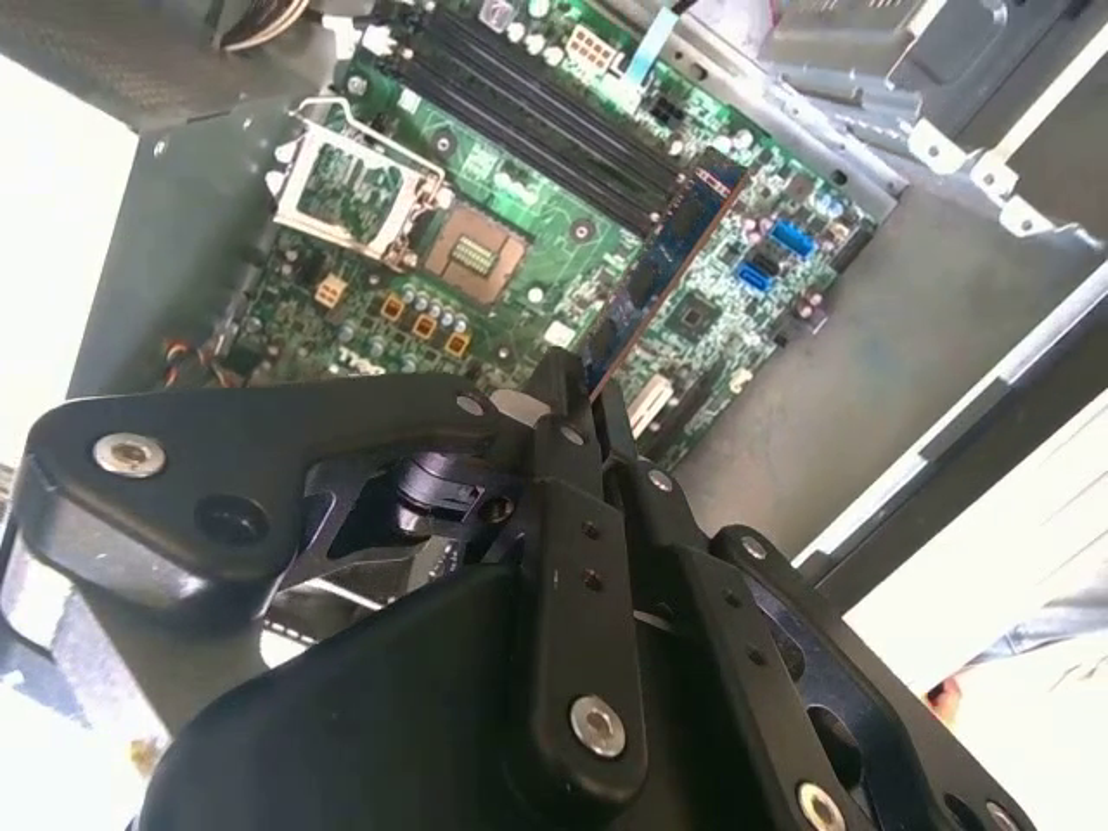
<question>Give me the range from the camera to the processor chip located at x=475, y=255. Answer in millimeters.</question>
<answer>About 336 mm.</answer>
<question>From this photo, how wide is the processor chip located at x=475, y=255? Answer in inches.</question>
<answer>1.6 in, roughly.</answer>
